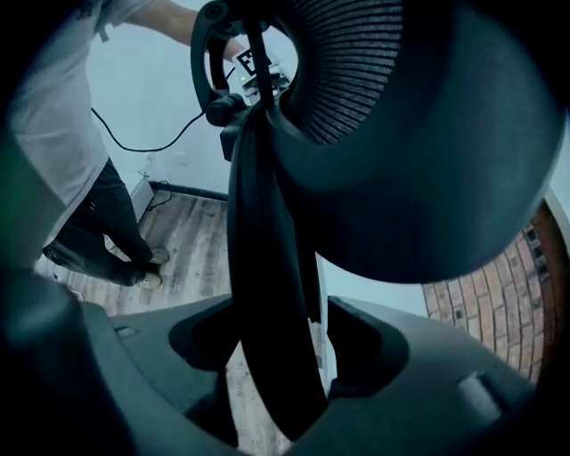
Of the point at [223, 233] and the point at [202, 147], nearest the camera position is the point at [202, 147].
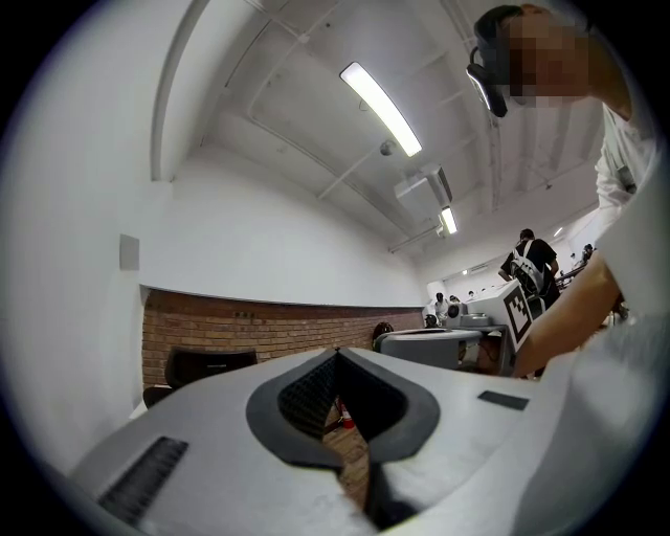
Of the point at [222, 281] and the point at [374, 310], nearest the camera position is the point at [222, 281].
